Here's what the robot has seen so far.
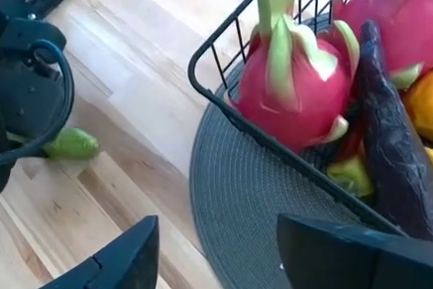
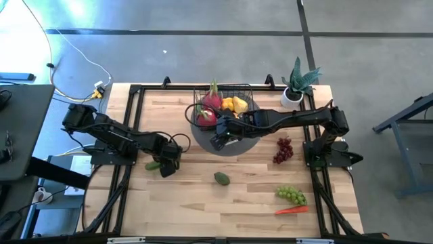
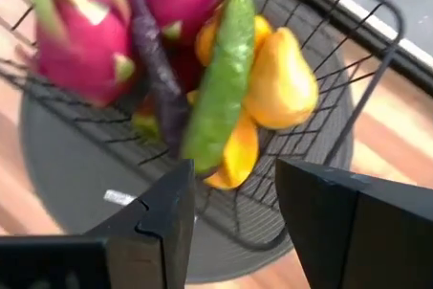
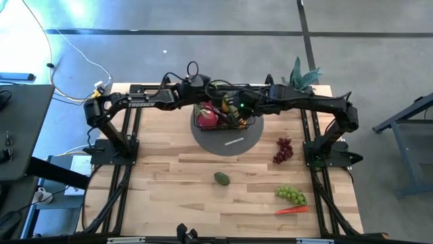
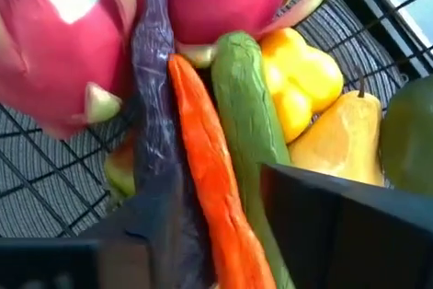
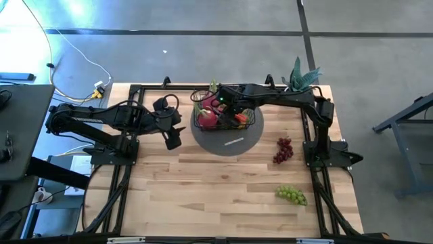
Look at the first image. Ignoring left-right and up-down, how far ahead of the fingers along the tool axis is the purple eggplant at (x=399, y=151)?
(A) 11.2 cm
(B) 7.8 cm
A
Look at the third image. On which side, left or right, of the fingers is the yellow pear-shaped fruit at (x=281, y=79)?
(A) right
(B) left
A
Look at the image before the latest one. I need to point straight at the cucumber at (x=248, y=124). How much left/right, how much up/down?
1.5 cm right and 0.6 cm up
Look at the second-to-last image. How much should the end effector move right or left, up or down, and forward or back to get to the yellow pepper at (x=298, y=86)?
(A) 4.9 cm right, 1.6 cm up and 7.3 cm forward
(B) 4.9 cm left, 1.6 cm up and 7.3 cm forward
A
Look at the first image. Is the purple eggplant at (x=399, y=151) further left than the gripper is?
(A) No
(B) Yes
A
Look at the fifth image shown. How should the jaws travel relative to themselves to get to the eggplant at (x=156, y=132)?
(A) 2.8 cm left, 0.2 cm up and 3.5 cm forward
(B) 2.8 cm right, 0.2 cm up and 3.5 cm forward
A
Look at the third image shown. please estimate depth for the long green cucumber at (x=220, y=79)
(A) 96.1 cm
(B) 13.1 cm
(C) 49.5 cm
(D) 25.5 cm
D
